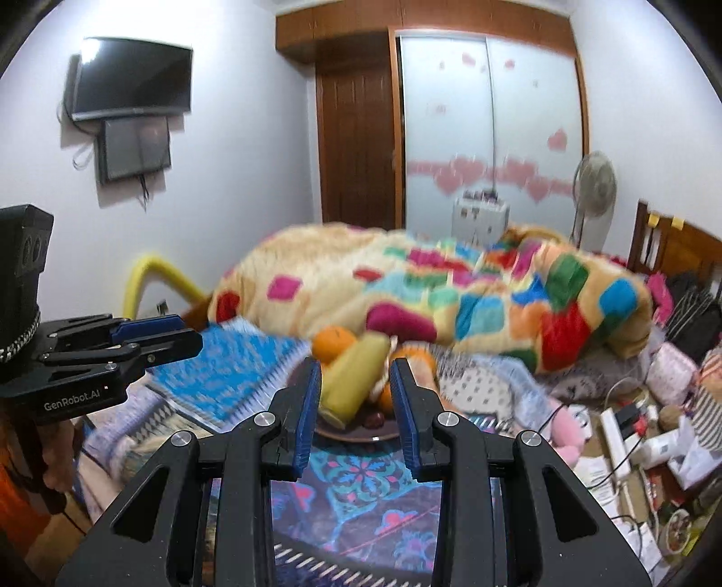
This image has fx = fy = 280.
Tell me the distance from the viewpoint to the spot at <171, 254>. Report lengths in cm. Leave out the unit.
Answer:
126.8
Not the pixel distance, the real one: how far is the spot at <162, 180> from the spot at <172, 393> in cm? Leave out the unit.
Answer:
130.8
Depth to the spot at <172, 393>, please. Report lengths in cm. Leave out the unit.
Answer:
33.9
